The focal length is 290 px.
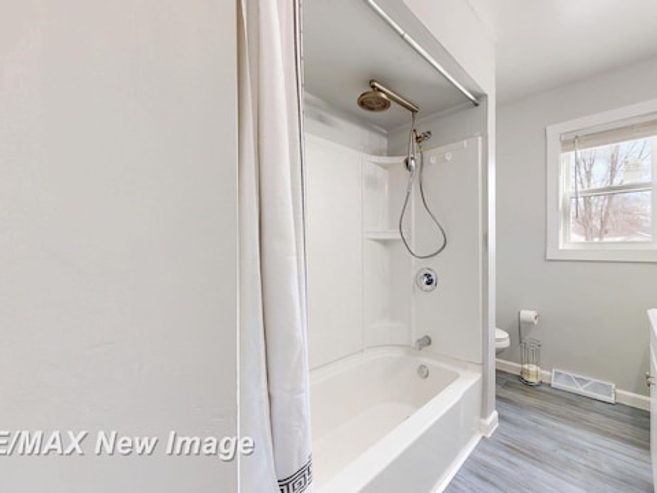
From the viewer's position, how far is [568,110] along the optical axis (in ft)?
6.60

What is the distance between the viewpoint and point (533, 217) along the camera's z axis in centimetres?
221

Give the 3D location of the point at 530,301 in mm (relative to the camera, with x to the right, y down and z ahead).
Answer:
(1720, 470, 2232)

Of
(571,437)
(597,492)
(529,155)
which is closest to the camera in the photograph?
(597,492)

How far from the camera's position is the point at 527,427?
164 cm

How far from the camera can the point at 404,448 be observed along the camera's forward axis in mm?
1132

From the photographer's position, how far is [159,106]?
1.27 feet

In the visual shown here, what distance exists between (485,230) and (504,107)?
1.47 meters

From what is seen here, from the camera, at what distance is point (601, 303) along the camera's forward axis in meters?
1.87

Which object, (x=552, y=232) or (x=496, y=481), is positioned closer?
(x=496, y=481)

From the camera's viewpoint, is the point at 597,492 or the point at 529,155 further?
the point at 529,155

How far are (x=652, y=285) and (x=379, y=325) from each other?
187cm

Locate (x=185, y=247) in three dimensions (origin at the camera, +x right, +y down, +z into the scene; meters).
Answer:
(-0.18, 0.00, 0.40)

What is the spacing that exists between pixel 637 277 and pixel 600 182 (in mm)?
730

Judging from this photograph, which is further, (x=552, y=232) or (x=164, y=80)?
(x=552, y=232)

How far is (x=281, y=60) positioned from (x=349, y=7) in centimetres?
77

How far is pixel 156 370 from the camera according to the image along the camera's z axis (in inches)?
15.1

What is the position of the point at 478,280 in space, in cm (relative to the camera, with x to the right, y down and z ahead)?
(93, 21, 167)

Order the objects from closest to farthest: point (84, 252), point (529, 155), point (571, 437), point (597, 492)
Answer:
point (84, 252)
point (597, 492)
point (571, 437)
point (529, 155)

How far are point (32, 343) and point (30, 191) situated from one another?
143 millimetres

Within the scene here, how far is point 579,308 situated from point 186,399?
2.65 m

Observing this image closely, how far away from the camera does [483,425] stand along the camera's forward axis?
1.63m

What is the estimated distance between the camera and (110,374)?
0.35m
